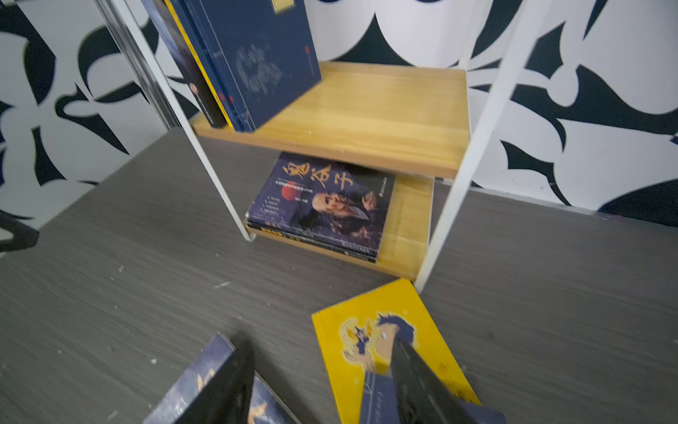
Q1. Moving the yellow strip at (x=177, y=18) which way, right or left, would make it more off-centre in the picture?
A1. Left.

Q2. After mirroring the image top-to-bottom, is the yellow strip at (x=177, y=18) on the left or right side?
A2. Left.

